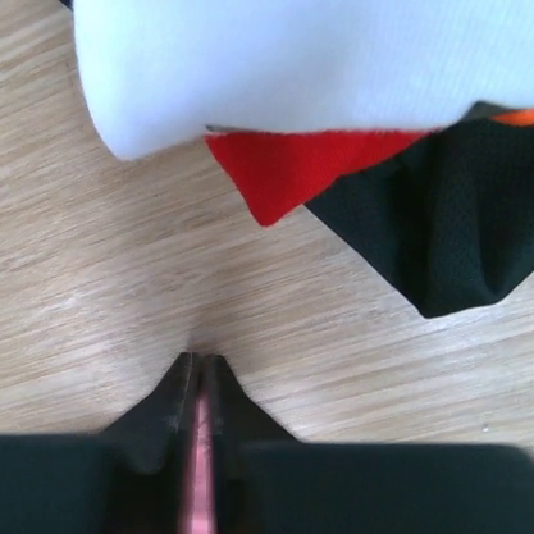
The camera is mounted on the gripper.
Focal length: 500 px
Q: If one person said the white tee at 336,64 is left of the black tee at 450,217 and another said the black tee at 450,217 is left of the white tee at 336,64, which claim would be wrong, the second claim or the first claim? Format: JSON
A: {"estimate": "the second claim"}
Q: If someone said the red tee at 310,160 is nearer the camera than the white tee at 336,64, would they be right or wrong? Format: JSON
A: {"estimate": "wrong"}
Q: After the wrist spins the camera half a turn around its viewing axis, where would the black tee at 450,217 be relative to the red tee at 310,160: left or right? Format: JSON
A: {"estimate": "left"}
